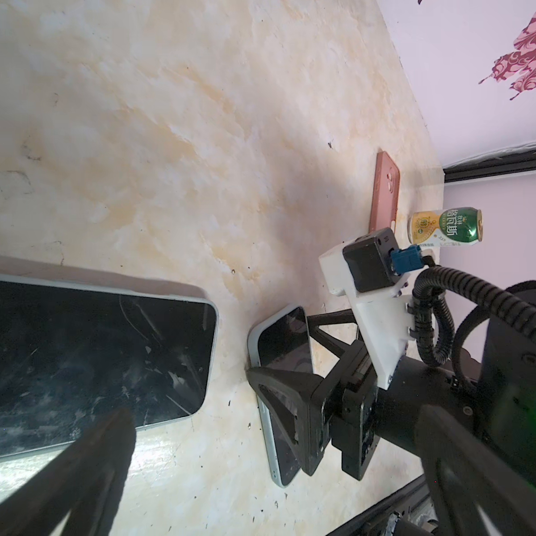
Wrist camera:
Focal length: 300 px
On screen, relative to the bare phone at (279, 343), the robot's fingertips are lower.
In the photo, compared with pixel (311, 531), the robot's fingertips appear higher.
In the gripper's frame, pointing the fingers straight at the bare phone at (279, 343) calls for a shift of 0.3 inches to the right and 3.9 inches down.
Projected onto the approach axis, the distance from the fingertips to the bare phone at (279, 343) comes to 5.7 inches.
